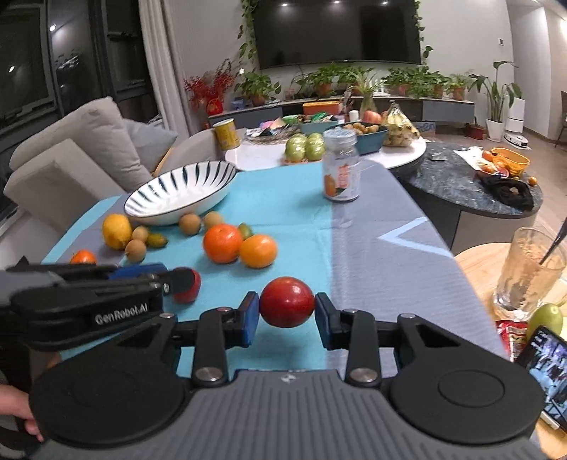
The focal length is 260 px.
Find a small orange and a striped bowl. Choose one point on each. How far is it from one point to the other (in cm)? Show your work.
Small orange: at (223, 238), depth ≈ 24.3 cm
Striped bowl: at (194, 187), depth ≈ 42.3 cm
Offset in the image plane ≈ 12.8 cm
Depth offset = 42.3 - 24.3 = 18.0 cm
Distance = sqrt(offset in the image plane^2 + depth offset^2) = sqrt(12.8^2 + 18.0^2) = 22.1 cm
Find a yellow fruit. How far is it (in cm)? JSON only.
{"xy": [117, 229], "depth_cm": 28.7}
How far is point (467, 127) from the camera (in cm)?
226.7
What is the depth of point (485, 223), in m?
0.623
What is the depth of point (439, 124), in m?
2.315
